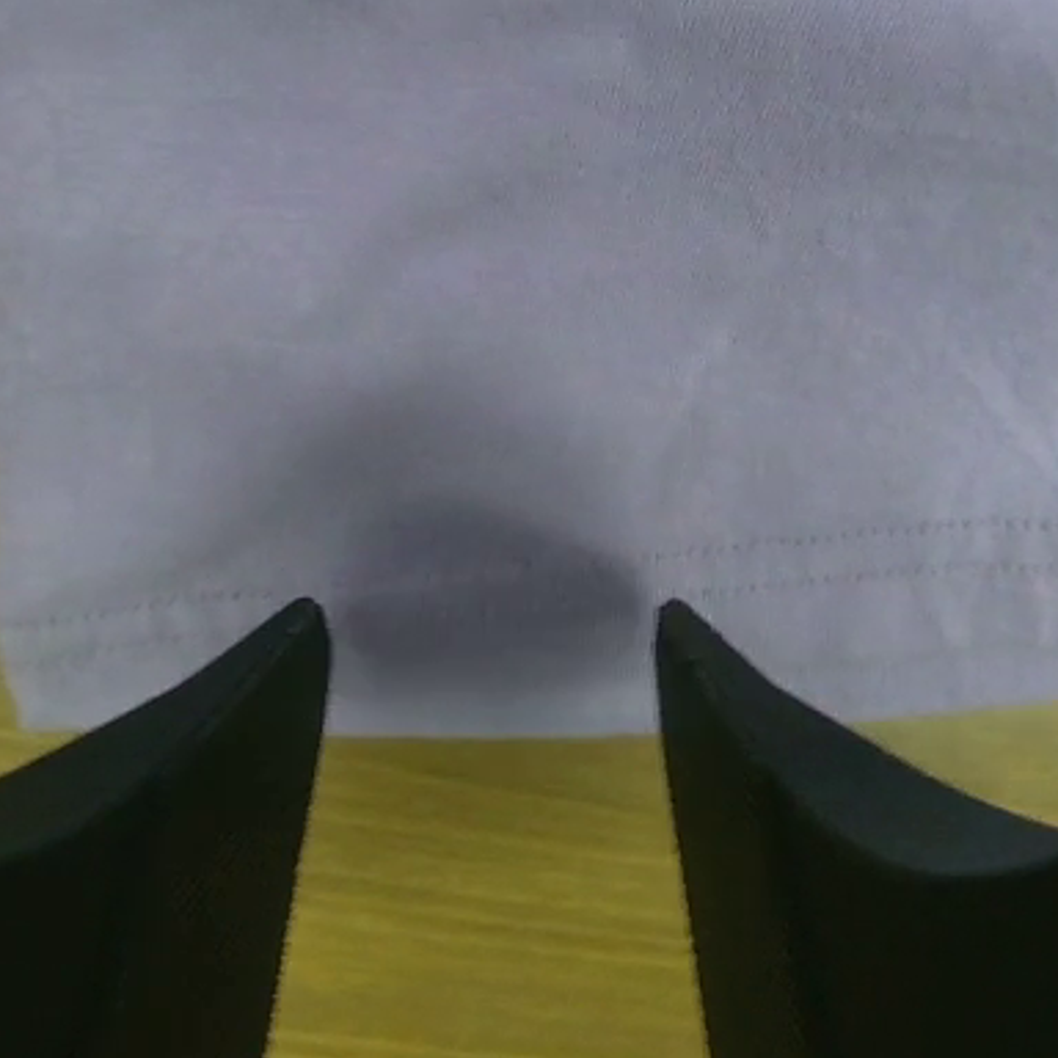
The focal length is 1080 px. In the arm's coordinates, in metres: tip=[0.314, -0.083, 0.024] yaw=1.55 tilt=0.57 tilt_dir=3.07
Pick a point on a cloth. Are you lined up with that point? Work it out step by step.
Cloth: at (844, 232)
Spot straight below the gripper: (485, 594)
Error right in the image ≈ 0.049 m
Error up in the image ≈ 0.052 m
Image right, in the arm's axes = (cos(yaw), sin(yaw)) = (cos(1.55), sin(1.55)) = (0.021, 1.000)
Image up, in the arm's axes = (-sin(yaw), cos(yaw)) = (-1.000, 0.021)
Move = error right × image right + error up × image up = 0.049 × (0.021, 1.000) + 0.052 × (-1.000, 0.021) = (-0.051, 0.050) m
Goal = tip + move = (0.314, -0.083) + (-0.051, 0.050) = (0.263, -0.033) m
Length of the move = √((-0.051)² + 0.050²) = 0.071 m
Lined up (within 0.02 m)? 0.071 ≥ 0.02, so no
